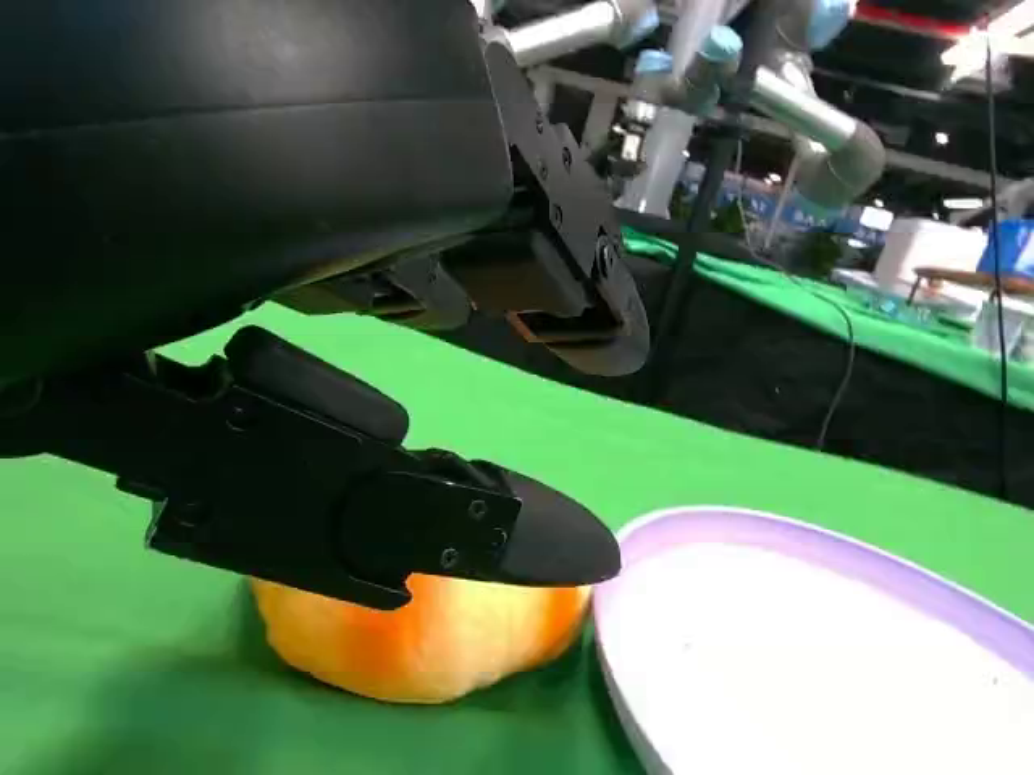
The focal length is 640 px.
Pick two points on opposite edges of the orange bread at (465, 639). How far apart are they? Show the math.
Physical size ≈ 8.4 cm
Edges: (267, 639), (575, 639)
Size in pixels = 575 − 267 = 308 px
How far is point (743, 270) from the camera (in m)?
0.870
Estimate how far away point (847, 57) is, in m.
5.182
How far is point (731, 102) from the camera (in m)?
0.698
